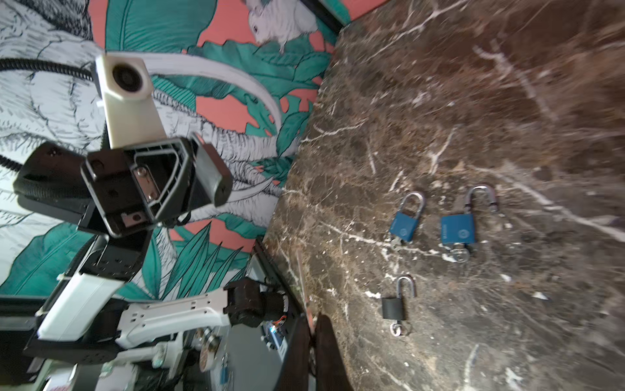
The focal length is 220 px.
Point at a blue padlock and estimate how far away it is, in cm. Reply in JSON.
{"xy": [404, 223], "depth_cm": 34.0}
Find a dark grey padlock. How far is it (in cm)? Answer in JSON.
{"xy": [391, 303], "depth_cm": 32.4}
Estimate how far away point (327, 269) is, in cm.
47.2
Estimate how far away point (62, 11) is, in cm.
45.3
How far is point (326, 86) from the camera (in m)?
0.680
